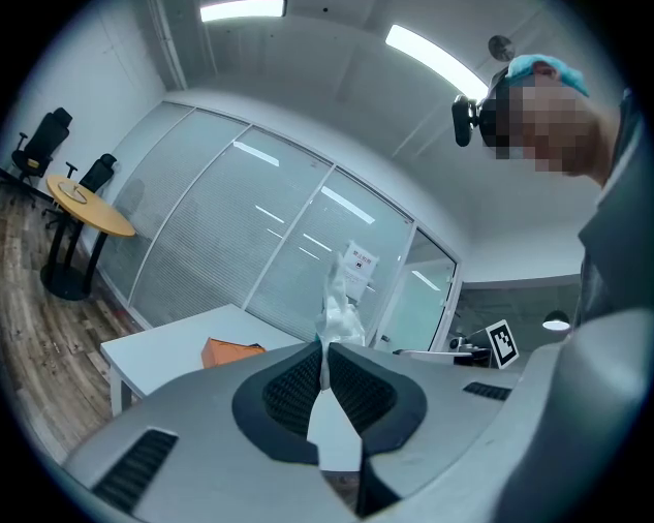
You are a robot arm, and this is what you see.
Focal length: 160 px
Out of point (x=298, y=205) and the box at (x=230, y=352), the one further from the camera is point (x=298, y=205).
In this image, the depth of point (x=251, y=184) is roughly 50.2 inches.
Point (x=226, y=339) has a depth from the camera of 23.8 inches.
